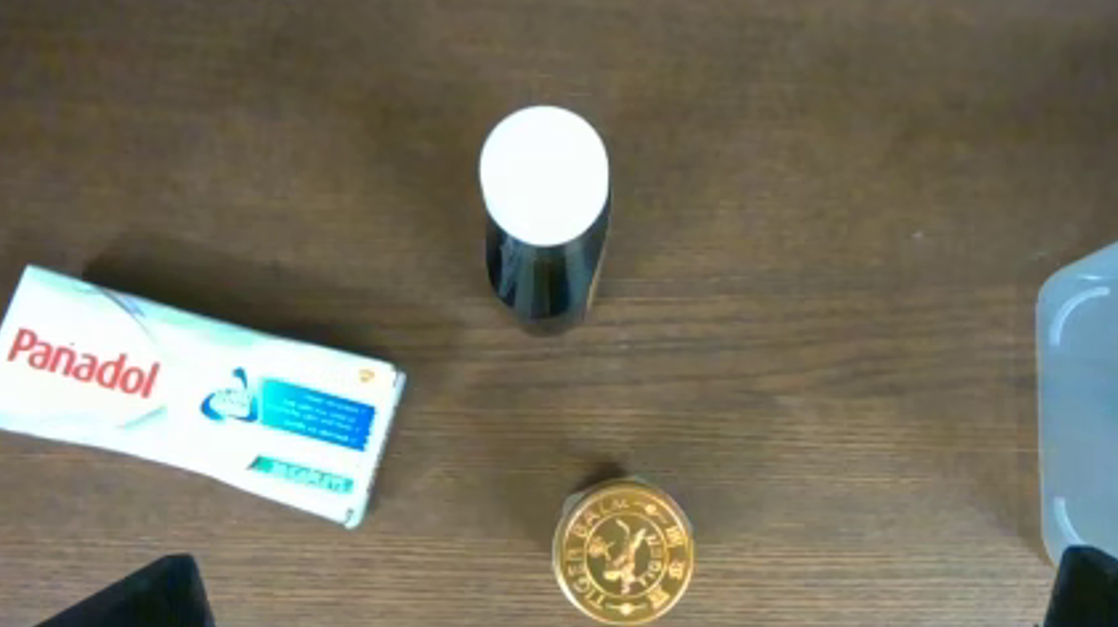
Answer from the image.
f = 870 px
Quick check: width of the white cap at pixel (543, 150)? 2.9 centimeters.
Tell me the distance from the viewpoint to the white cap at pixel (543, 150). 20.1 centimeters.
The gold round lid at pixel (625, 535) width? 3.9 centimeters.
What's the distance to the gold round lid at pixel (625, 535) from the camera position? 24.4 centimeters.
